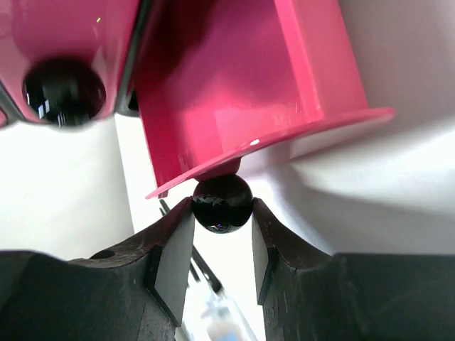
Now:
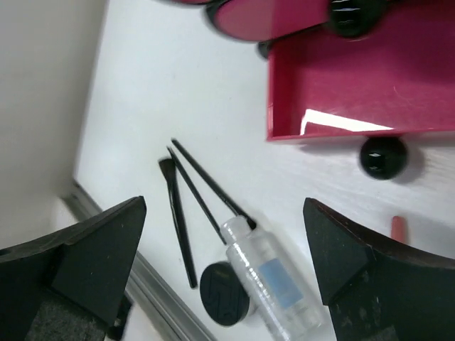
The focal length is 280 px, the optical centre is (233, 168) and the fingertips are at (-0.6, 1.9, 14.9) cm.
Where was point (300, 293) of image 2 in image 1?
out of view
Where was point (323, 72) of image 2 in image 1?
[193, 112]
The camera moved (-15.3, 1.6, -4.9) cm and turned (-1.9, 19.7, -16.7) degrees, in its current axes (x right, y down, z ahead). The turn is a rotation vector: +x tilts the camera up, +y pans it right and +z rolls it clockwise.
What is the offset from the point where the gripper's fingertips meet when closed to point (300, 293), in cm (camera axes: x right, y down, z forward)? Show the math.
Match in image 1: out of view, so can't triangulate
Depth ≈ 23.7 cm
Right of the camera = (x - centre x) × depth / focal length = (300 - 233) × 23.7 / 280 = 5.7 cm
Down from the camera = (y - centre y) × depth / focal length = (293 - 168) × 23.7 / 280 = 10.6 cm
Offset = (right, down, depth) - fingertips = (5.7, 10.6, 23.7) - (-0.6, 1.9, 14.9) = (6.3, 8.7, 8.8) cm
Between the fingers? no
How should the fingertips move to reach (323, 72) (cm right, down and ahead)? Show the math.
Match in image 1: (193, 112)
Lens distortion: small
With the camera's turn undone = (193, 112) rotated by (1.9, -19.7, 16.7) degrees = (109, 70)
Disparity in x = 109 - 323 = -214 px
Pixels from centre = 109 - 233 = -124 px
Depth = (focal length × move right - pixels from centre × move ahead) / disparity = (280 × (-15.3) - (-124) × (-4.9)) / (-214) = (-4284 - 607.6) / (-214) = -4891.6 / (-214) = 22.9 cm
Right of the camera = (x - centre x) × depth / focal length = (323 - 233) × 22.9 / 280 = 7.4 cm
Down from the camera = (y - centre y) × depth / focal length = (72 - 168) × 22.9 / 280 = -7.9 cm
Offset = (right, down, depth) - fingertips = (7.4, -7.9, 22.9) - (-0.6, 1.9, 14.9) = (8.0, -9.8, 8.0) cm
Between the fingers? no
